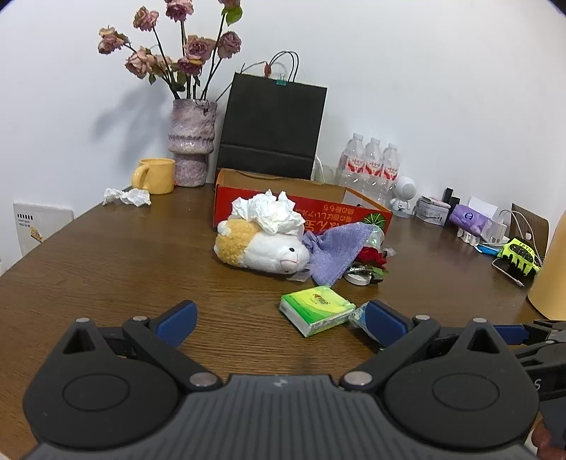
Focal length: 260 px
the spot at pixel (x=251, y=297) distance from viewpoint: 28.9 cm
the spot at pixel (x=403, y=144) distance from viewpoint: 79.0 cm
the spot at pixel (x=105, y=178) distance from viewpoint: 74.4 cm
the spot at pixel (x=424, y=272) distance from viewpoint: 42.6 cm
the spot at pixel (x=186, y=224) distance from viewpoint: 44.5 cm
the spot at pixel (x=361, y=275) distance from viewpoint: 35.8 cm
